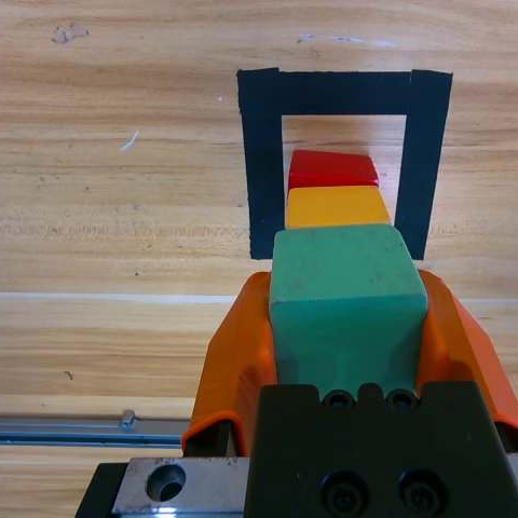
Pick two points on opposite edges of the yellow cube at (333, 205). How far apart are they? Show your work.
Physical span ≈ 3.7 cm
Endpoints: (287, 208), (384, 203)
Span in the image = √((384 - 287)² + (208 - 203)²) = 97 px
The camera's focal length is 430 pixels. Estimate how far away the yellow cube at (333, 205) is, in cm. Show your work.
Distance = focal length × physical span / span in the image = 430 × 3.7 / 97 = 16.4 cm
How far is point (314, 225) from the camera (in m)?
0.148
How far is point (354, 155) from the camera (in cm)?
21.8
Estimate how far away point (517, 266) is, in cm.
25.4
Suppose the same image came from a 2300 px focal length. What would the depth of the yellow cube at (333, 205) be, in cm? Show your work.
Distance = focal length × physical span / span in the image = 2300 × 3.7 / 97 = 87.7 cm
